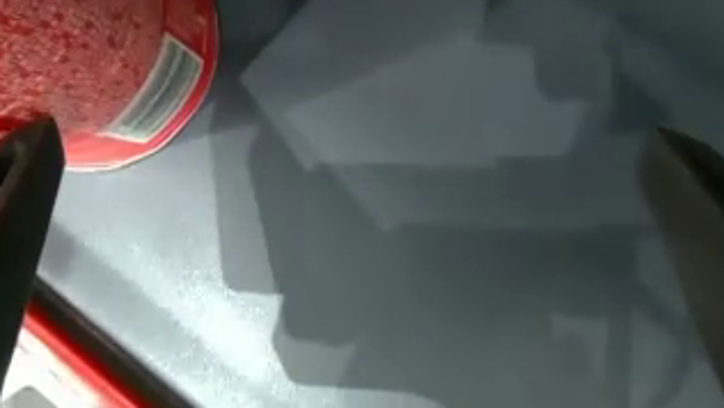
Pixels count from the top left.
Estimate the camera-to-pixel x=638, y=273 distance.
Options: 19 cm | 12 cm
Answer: 19 cm
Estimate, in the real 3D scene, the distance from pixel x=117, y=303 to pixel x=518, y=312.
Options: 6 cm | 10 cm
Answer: 10 cm
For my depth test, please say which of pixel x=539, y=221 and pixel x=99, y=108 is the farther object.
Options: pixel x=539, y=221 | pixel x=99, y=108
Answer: pixel x=539, y=221
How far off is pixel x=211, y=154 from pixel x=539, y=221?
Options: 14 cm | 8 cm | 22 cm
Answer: 8 cm
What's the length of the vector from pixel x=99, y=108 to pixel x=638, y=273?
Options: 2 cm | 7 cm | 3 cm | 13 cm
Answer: 13 cm
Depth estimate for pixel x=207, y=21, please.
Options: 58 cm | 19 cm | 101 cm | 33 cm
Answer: 19 cm
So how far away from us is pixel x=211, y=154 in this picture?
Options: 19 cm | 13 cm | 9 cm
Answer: 19 cm
